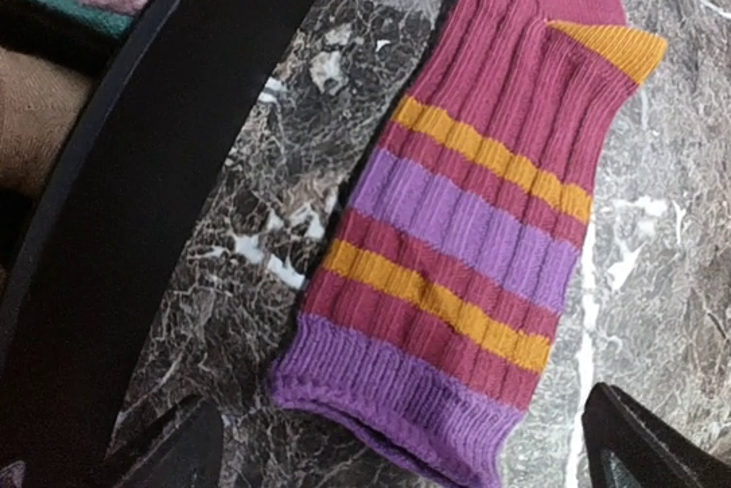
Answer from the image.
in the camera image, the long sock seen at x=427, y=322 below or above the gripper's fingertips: above
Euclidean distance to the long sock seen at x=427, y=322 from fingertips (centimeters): 4.6
